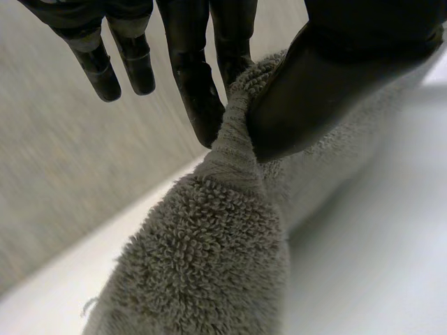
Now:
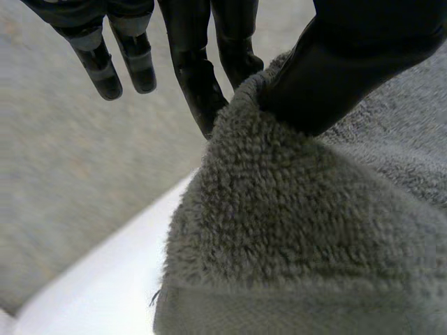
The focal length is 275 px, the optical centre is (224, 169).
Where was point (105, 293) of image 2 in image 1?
[73, 290]
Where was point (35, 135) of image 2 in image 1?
[17, 144]
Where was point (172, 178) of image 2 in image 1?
[144, 188]
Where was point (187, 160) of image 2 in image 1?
[159, 172]
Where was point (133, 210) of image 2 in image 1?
[106, 217]
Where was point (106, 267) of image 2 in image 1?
[76, 268]
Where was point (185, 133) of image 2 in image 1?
[158, 148]
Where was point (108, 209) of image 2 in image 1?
[82, 214]
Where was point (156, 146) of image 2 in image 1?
[130, 159]
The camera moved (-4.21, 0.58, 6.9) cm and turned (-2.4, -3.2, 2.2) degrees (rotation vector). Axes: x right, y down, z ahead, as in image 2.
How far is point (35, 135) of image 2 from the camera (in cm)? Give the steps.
Same point in image 1: (17, 144)
Lens distortion: small
Without the rotation = (17, 144) rotated by (2.4, 3.2, -2.2) degrees = (38, 141)
Disparity in y = 141 - 135 = 6 px, too small to triangulate
Depth ≈ 50.3 cm
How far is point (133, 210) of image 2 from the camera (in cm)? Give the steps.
Same point in image 1: (106, 217)
Lens distortion: small
Without the rotation = (106, 217) rotated by (2.4, 3.2, -2.2) degrees = (126, 208)
Disparity in x = 126 - 133 = -7 px, too small to triangulate
Depth ≈ 60.4 cm
